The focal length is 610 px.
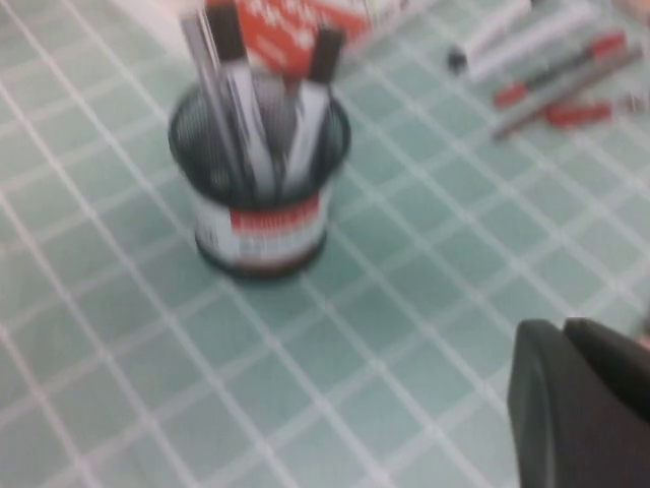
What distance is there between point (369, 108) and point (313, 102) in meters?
0.17

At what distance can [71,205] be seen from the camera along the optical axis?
1.287 ft

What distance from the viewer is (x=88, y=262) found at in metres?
0.37

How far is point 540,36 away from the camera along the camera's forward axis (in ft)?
1.66

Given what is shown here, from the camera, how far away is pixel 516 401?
0.12 meters

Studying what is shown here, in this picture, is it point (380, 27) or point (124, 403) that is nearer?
point (124, 403)

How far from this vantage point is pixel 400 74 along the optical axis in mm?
479

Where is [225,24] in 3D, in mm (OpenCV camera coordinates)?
(-40, -100, 274)

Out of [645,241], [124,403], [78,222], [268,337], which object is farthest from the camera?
[645,241]

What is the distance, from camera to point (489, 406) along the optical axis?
347mm

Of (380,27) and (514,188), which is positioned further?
(380,27)

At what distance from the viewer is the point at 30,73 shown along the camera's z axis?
17.52 inches

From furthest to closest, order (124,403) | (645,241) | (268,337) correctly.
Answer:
(645,241) > (268,337) > (124,403)

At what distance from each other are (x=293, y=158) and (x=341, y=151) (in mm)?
27

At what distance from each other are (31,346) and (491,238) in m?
0.29

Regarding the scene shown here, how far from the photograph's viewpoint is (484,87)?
18.87 inches

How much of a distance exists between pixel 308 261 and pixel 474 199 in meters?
0.13

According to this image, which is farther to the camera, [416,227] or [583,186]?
[583,186]

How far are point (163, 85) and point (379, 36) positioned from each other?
175 millimetres

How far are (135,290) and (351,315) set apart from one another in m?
0.13

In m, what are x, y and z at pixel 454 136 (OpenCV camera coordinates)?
(0.101, -0.084, 0.450)

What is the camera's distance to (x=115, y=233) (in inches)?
15.13

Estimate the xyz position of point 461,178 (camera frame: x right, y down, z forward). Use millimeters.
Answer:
(101, -51, 431)
